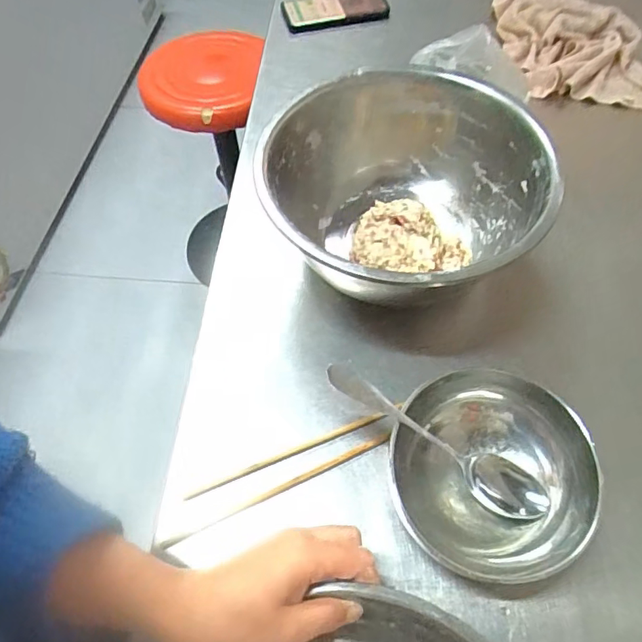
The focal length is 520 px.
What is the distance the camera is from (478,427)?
16.89 inches

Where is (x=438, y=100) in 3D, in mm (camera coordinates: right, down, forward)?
(129, -242, 570)

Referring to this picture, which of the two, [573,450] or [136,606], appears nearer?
[136,606]

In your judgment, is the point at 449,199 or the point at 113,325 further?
the point at 113,325

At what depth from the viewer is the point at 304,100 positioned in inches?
21.19

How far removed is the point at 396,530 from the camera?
41.8cm

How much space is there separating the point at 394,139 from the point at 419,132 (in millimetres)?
29

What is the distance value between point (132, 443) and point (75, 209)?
74.9cm

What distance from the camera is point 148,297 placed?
1.494 meters

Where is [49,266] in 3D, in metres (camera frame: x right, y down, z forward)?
(-0.792, -0.160, 1.520)

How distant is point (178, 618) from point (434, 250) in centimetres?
38.4

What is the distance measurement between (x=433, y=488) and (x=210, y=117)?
2.913 ft

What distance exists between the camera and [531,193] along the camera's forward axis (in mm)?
506

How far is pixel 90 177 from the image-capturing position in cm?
166.1

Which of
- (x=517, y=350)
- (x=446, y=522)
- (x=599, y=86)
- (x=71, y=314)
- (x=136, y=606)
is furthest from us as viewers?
(x=71, y=314)

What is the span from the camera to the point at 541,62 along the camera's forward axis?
77.4 cm

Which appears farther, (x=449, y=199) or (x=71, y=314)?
(x=71, y=314)

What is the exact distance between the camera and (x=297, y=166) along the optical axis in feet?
1.835

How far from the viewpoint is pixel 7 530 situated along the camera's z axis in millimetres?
254

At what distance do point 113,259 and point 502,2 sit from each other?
117.9 cm

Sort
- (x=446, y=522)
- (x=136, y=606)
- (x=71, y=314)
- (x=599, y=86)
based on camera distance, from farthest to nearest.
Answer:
(x=71, y=314), (x=599, y=86), (x=446, y=522), (x=136, y=606)

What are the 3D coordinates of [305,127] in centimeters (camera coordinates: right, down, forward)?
(-1.6, -20.4, 55.0)
